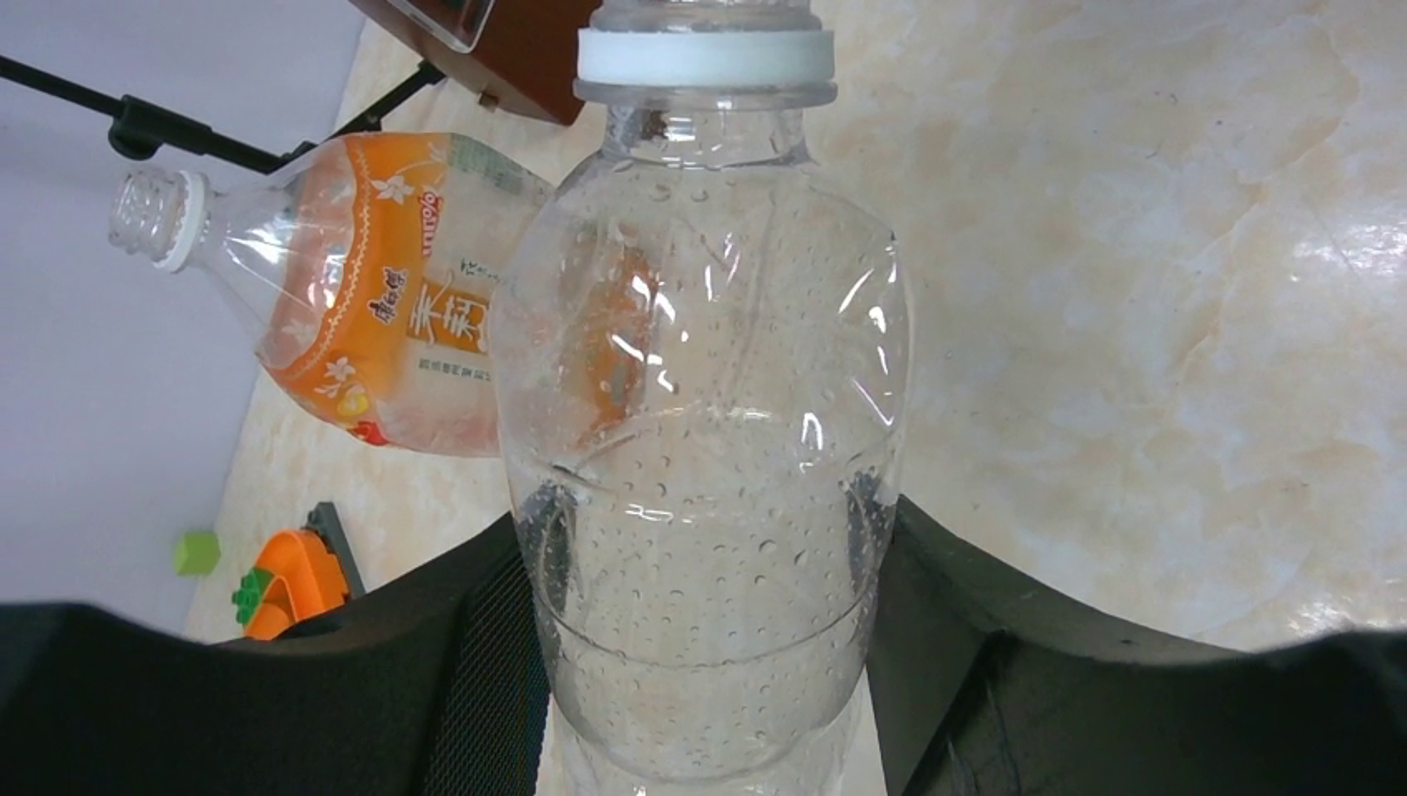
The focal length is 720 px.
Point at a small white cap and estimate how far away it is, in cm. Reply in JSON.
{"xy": [730, 58], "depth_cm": 8.5}
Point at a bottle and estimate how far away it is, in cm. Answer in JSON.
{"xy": [339, 261], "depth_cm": 22.7}
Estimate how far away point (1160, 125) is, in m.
0.223
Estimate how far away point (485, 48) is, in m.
0.356
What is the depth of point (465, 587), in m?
0.088
